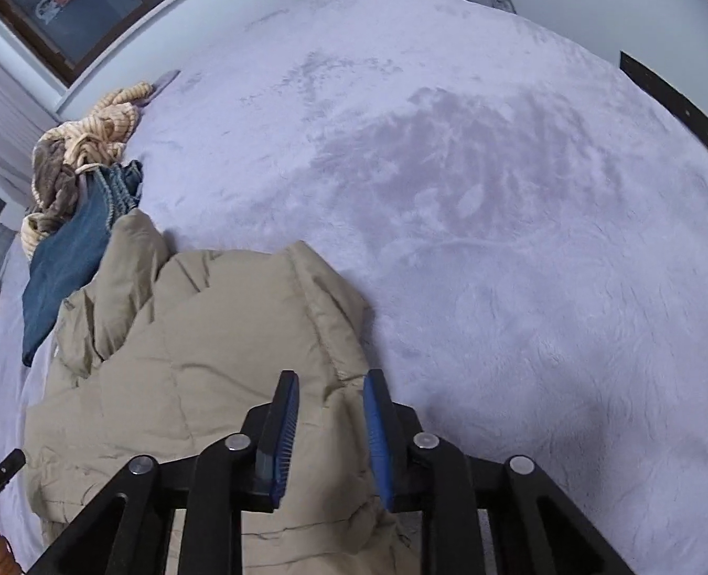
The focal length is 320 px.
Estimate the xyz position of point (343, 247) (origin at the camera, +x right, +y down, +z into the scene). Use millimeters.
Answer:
(-7, -28, 228)

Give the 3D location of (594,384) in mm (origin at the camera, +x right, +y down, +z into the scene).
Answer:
(129, 49, 130)

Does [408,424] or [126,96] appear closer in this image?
[408,424]

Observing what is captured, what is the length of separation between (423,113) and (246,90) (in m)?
0.39

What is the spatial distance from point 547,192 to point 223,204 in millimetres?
291

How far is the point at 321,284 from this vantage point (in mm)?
174

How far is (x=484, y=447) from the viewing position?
14.2 cm

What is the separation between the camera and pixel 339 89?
1.170ft

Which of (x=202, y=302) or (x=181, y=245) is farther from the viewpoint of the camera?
(x=181, y=245)

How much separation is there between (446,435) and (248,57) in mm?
812

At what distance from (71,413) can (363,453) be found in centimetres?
28.3

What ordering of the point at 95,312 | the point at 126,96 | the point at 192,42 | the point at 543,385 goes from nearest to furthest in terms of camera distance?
the point at 543,385
the point at 95,312
the point at 126,96
the point at 192,42

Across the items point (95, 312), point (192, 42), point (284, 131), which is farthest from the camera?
point (192, 42)

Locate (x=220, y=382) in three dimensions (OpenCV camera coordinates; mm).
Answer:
(-73, 52, 160)

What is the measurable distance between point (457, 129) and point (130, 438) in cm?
34.1

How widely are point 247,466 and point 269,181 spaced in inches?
10.89

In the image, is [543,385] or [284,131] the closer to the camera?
[543,385]

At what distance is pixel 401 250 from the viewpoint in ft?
0.69

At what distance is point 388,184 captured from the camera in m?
0.24

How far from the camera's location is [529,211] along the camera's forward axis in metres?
0.18

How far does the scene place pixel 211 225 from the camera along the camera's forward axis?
292 mm

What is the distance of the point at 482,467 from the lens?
0.07 metres

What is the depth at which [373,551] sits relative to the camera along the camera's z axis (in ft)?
0.38
